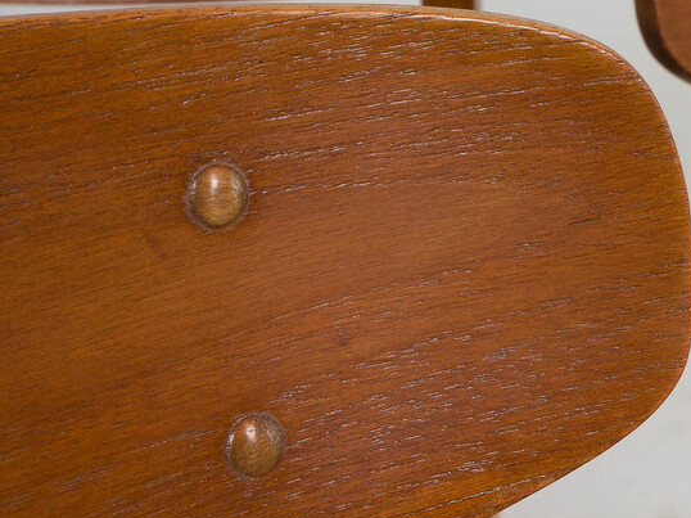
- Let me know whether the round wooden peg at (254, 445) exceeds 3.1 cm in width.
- no
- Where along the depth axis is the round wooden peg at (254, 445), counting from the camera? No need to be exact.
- around 40 cm
